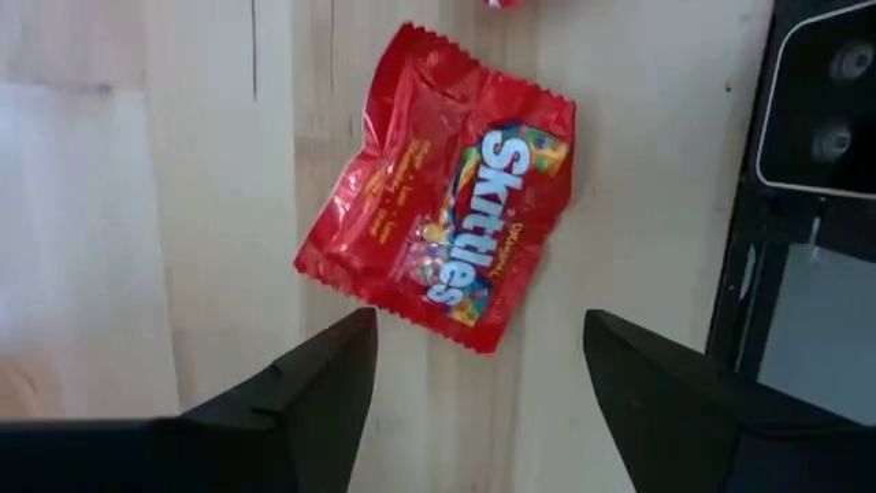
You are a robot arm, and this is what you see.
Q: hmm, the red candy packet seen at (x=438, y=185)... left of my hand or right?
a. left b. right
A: a.
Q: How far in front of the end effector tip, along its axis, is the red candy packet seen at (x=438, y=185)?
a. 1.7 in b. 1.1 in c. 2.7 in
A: b.
